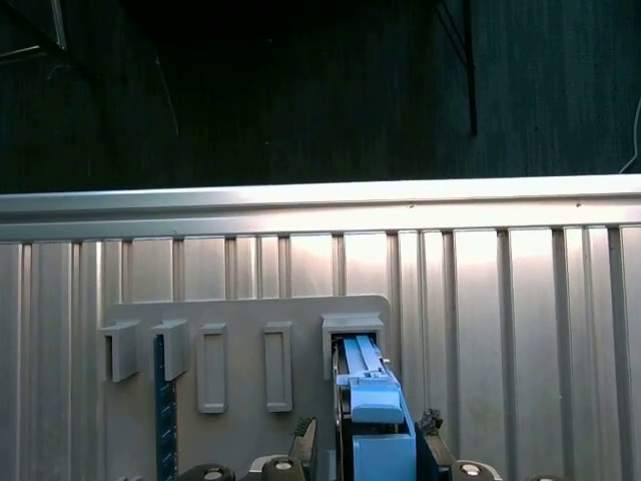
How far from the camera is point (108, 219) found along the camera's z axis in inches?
11.62

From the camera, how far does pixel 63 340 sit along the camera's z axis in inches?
11.52

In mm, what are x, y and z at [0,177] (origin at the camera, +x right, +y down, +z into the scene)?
(-954, -199, 1168)

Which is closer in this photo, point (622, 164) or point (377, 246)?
point (377, 246)

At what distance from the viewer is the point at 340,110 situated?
1.124 meters

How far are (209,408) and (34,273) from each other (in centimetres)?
16.8

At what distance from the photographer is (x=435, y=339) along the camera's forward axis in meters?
0.285

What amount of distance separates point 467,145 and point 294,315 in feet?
3.225

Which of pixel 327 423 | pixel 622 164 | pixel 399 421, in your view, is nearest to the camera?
pixel 399 421

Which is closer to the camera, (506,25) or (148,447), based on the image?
(148,447)

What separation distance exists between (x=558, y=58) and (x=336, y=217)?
1.161m

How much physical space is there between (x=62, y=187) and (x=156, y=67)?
45.2 centimetres

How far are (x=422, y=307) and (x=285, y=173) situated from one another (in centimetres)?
89.1

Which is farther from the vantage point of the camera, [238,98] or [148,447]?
[238,98]

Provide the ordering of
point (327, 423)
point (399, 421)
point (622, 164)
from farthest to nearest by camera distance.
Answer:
point (622, 164)
point (327, 423)
point (399, 421)

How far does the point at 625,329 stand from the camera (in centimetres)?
28.0

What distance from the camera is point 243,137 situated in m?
1.137

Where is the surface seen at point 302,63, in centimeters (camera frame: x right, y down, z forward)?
(-5.0, -52.1, 113.6)

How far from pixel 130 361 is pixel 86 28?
129.3cm

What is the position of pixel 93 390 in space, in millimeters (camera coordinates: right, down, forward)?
(-168, 108, 290)

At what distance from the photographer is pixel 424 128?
3.642 feet

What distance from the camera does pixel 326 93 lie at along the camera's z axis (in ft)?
3.701

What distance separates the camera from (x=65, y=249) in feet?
0.966
